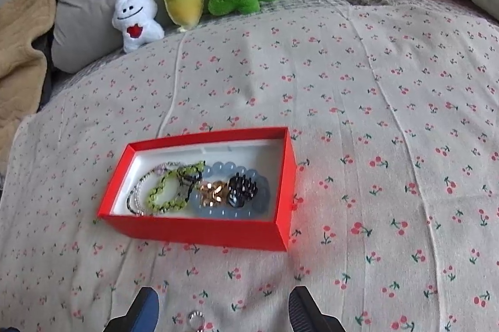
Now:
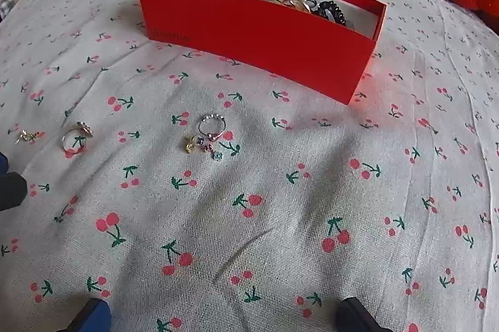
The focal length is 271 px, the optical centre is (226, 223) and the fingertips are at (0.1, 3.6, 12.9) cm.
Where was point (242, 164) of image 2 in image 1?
out of view
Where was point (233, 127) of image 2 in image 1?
[210, 318]
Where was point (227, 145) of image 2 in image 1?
out of view
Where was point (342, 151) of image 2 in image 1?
[282, 313]
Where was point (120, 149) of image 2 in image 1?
out of view
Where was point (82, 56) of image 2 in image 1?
[92, 272]
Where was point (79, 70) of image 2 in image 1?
[96, 288]
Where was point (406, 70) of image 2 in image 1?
[335, 165]
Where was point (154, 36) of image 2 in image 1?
[133, 235]
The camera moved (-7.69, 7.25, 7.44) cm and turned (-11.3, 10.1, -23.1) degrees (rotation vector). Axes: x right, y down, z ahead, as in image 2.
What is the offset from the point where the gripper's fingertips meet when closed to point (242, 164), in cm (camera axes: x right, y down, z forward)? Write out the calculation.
Same point in image 1: out of view, so can't triangulate
Estimated depth ~ 13.8 cm
Right of the camera = (x - centre x) * depth / focal length = (242 - 226) * 13.8 / 271 = 0.8 cm
Down from the camera = (y - centre y) * depth / focal length = (164 - 223) * 13.8 / 271 = -3.0 cm
Offset = (right, down, depth) - fingertips = (0.8, -3.0, 13.8) - (0.1, 3.6, 12.9) = (0.7, -6.6, 0.9) cm
Is that point where the fingertips would close? no
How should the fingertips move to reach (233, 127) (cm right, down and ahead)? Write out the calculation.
Same point in image 1: (210, 318)
Lens distortion: too large to triangulate
Estimated depth ~ 14.6 cm
Right of the camera ~ 0.4 cm
Down from the camera ~ -5.4 cm
Offset = (right, down, depth) - fingertips = (0.4, -5.4, 14.6) - (0.1, 3.6, 12.9) = (0.3, -9.0, 1.7) cm
Is that point where the fingertips would close? no
